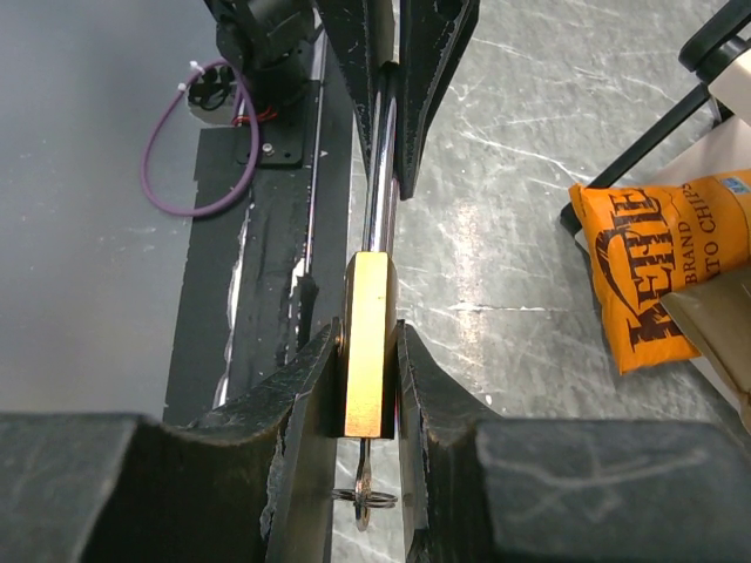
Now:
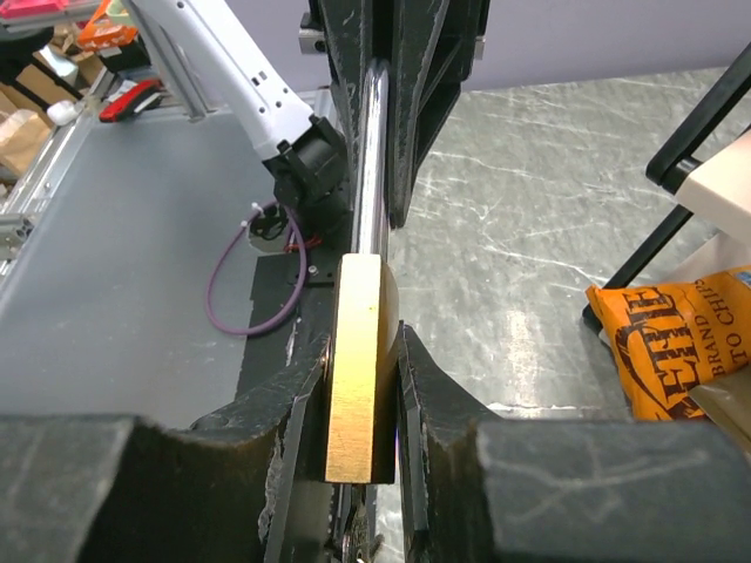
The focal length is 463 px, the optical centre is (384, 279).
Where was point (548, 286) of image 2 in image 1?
[527, 181]
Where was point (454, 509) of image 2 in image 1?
on the gripper
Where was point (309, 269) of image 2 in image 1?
[262, 147]
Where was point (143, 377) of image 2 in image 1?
[71, 265]
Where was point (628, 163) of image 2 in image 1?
[624, 47]
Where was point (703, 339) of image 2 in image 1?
[682, 246]
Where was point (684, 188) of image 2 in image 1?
[725, 77]
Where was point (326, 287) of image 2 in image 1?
[283, 170]
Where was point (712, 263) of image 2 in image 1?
[698, 166]
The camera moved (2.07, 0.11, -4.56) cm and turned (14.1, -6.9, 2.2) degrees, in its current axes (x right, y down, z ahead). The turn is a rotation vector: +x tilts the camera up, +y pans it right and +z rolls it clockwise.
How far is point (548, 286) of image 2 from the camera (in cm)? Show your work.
In image 1: (527, 181)
Lens distortion: small
Without the rotation = (527, 181) rotated by (-14.1, 6.9, -2.2) degrees = (585, 288)
Parallax in x = 585 - 548 = 37 px
Pixels from centre = 585 - 384 = 201 px
Depth = (focal length * move right - pixels from centre * move ahead) / parallax = (463 * 2.07 - 201 * (-4.56)) / 37 = (958.41 - (-916.56)) / 37 = 1874.97 / 37 = 50.7 cm
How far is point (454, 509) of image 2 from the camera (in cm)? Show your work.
In image 1: it moves with the camera, so can't triangulate
Estimated depth: about 5.2 cm
